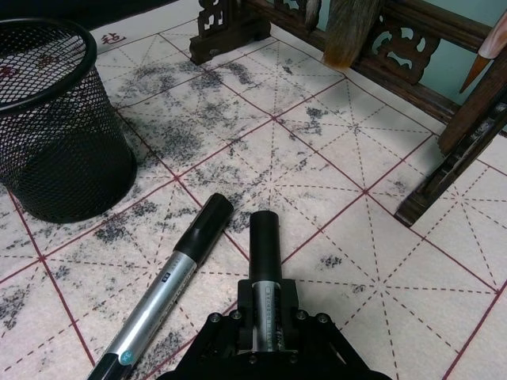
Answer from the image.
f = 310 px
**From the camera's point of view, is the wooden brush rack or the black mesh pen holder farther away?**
wooden brush rack

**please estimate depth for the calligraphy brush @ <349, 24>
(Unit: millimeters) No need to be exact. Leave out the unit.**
195

